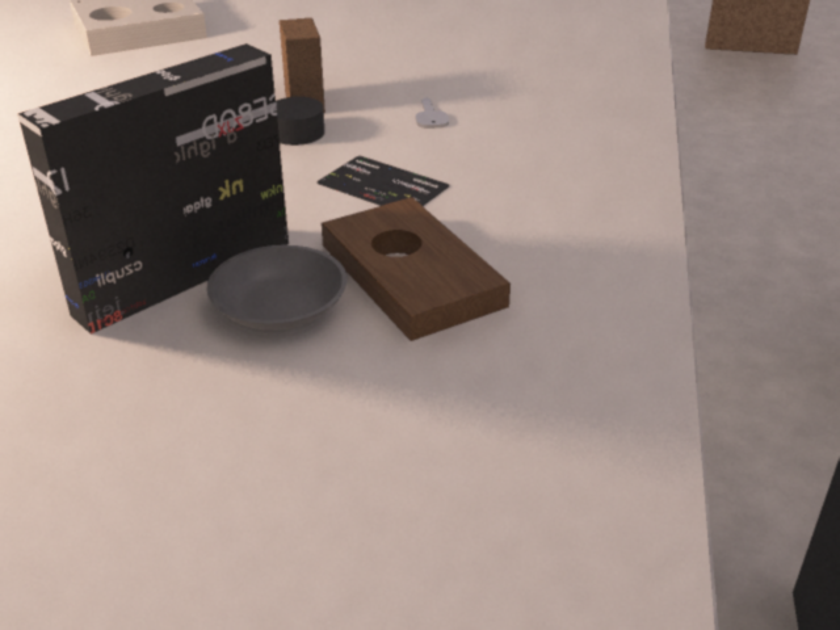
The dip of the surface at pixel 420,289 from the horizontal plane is 0 degrees.
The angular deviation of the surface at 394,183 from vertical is 90 degrees.
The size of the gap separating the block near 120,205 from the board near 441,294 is 0.02 meters.
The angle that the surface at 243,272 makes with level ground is 48 degrees.
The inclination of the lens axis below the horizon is 36 degrees.
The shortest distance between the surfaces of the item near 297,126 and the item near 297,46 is 0.01 meters.
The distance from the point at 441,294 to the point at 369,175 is 0.19 meters.
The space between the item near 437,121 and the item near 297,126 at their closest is 0.08 meters.
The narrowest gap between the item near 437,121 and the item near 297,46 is 0.08 meters.
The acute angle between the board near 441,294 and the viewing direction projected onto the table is 30 degrees.
